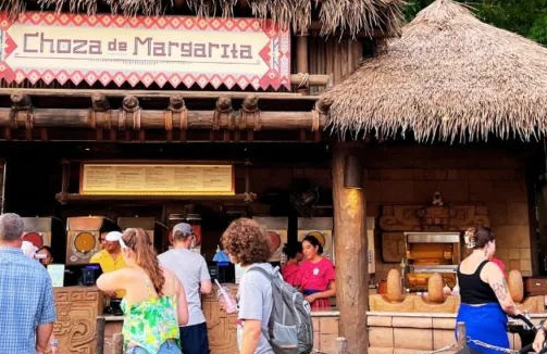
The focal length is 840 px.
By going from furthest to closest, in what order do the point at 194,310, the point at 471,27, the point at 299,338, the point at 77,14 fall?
1. the point at 471,27
2. the point at 77,14
3. the point at 194,310
4. the point at 299,338

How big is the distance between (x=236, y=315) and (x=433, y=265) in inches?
142

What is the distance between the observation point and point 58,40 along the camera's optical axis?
816 cm

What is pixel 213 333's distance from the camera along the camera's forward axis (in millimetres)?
7865

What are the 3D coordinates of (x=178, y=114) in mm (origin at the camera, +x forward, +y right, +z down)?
(7573, -858, -567)

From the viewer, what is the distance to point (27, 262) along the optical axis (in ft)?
15.9

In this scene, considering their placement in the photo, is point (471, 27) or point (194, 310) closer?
point (194, 310)

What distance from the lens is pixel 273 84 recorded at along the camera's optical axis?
27.6 ft

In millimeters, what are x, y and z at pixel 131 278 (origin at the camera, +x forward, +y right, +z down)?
(4801, -807, 571)

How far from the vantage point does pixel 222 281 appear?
9366 mm

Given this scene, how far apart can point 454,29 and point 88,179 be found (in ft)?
14.7

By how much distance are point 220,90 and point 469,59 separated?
2.66m

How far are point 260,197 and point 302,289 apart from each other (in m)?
2.30

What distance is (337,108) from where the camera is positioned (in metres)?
7.83

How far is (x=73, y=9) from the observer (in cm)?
816

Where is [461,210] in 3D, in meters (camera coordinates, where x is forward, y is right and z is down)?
(10.65, 2.36, 0.41)

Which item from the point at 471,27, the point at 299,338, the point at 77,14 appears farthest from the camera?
the point at 471,27

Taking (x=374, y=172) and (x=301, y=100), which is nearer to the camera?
(x=301, y=100)

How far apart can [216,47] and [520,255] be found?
192 inches

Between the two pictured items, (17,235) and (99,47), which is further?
(99,47)

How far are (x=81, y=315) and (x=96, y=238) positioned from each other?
7.35 feet

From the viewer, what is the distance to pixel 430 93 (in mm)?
8053

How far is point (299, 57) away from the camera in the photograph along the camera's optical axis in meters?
8.64
